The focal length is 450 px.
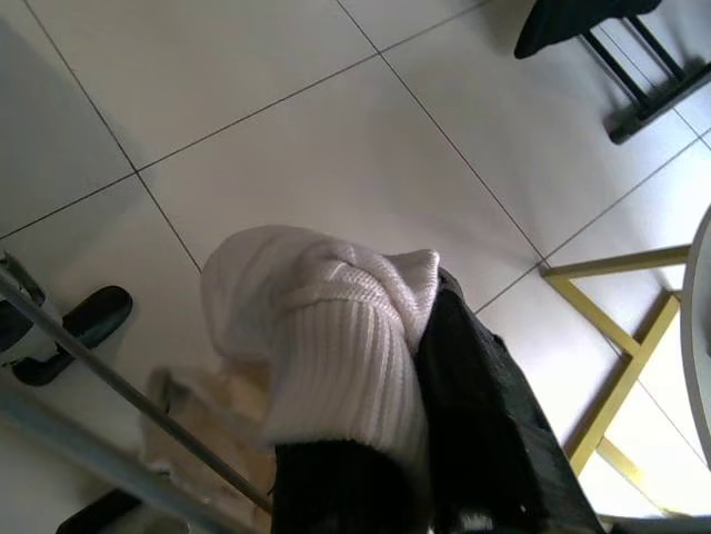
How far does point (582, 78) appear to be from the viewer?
3.301 feet

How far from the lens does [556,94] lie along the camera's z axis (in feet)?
3.23

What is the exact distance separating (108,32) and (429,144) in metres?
0.69

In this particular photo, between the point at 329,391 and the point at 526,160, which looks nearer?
the point at 329,391

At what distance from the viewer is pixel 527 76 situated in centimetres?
98.3

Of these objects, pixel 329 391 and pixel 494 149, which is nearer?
pixel 329 391

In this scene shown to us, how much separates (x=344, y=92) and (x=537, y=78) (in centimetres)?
43.8

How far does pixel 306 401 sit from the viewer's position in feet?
0.24

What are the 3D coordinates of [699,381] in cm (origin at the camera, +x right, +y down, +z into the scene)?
(29.0, 10.1, 37.2)

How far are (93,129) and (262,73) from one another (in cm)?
34.6

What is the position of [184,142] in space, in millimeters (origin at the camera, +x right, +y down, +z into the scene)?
(-335, -231, 860)

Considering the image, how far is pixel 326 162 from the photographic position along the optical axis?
2.897ft

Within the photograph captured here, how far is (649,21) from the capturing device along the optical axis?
1.05m

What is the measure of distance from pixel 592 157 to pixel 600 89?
0.18 m

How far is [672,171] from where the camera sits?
97.1 cm

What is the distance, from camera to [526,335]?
0.85 m

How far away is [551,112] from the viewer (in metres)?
0.97

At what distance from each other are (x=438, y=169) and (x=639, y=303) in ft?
1.62

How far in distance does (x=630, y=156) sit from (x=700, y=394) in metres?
0.76

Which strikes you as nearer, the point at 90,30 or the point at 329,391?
the point at 329,391

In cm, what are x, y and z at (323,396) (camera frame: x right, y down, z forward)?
(-0.5, 2.2, 7.2)
